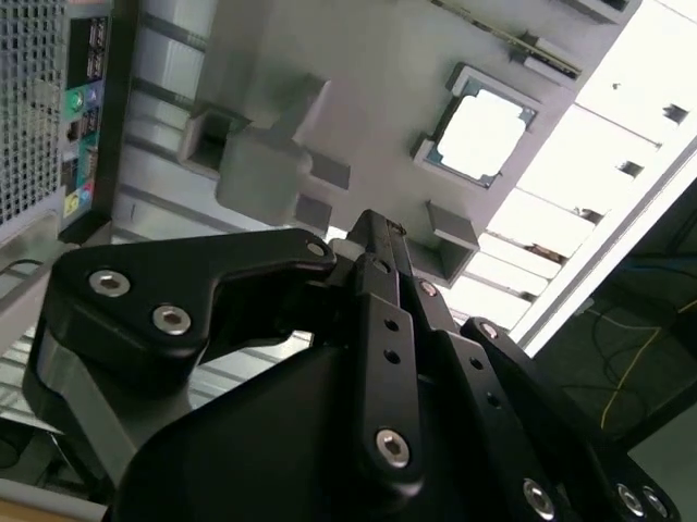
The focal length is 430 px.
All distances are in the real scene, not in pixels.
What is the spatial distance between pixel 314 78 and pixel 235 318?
8.16 inches

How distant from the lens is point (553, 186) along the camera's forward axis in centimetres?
30.0

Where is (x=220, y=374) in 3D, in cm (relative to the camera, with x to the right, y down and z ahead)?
(-12.2, 11.2, 41.5)

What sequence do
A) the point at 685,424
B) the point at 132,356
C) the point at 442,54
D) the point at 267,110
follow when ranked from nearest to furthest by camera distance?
the point at 132,356, the point at 442,54, the point at 267,110, the point at 685,424

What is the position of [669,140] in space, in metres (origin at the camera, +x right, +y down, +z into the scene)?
(0.211, -0.078, 0.280)

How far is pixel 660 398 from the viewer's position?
156.9 cm

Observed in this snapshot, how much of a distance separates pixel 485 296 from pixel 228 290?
297 mm

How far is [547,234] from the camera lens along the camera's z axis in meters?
0.320

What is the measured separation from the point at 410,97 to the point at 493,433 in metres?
0.234

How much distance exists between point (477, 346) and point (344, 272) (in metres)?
0.040

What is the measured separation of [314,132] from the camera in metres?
0.282

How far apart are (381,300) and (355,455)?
45 millimetres

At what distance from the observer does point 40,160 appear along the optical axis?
0.230 meters

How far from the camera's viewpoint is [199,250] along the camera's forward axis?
90 mm

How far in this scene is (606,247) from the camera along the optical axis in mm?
324

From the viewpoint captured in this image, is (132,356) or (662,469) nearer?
(132,356)

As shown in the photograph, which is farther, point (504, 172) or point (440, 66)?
point (504, 172)

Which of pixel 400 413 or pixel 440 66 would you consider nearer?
pixel 400 413

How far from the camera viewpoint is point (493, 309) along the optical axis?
1.178 ft

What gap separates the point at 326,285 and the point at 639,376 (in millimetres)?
1796

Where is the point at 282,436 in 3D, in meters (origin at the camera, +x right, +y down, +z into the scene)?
(-0.010, 0.027, 0.065)

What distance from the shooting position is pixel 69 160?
255mm

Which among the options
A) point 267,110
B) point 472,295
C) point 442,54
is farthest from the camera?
point 472,295
